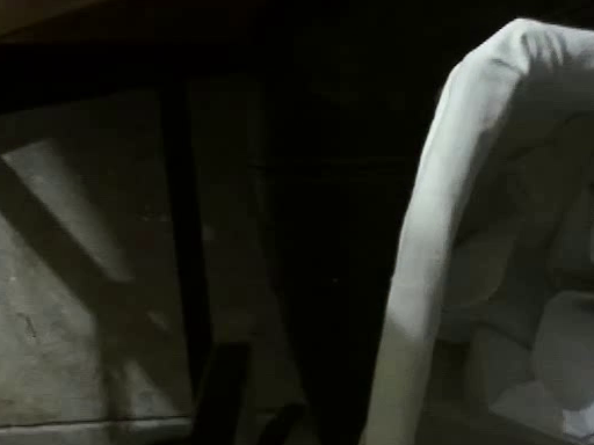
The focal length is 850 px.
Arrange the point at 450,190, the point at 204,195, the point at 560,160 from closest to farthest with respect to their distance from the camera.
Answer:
the point at 450,190
the point at 560,160
the point at 204,195

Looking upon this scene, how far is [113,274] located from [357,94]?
1.923ft

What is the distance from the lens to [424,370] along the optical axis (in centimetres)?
37.2

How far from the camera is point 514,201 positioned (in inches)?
19.30

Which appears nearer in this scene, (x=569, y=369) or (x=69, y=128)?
(x=569, y=369)

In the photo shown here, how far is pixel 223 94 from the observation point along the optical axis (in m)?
0.969

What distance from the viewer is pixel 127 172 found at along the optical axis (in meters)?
1.018

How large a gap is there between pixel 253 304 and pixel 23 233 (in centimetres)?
29.4

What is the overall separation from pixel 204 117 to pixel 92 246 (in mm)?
214

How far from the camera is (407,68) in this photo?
1.724 feet

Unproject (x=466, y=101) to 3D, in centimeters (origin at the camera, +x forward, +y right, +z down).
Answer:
(34.5, 6.9, -4.9)

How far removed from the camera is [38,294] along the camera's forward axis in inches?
41.74

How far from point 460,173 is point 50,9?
0.276 metres

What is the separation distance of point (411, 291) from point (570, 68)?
113 mm

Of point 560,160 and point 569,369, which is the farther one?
point 560,160

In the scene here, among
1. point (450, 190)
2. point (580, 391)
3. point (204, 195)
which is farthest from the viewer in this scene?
point (204, 195)

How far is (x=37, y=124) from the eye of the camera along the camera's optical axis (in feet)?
3.357

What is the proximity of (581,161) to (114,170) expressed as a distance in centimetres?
65.2

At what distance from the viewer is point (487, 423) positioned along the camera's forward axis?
444mm

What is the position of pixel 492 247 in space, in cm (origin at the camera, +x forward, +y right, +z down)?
(47.5, 11.0, 1.4)

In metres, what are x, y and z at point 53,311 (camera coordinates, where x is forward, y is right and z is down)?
(1.061, -0.300, 0.111)

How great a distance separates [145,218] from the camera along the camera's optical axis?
3.358 ft

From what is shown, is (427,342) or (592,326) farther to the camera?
(592,326)
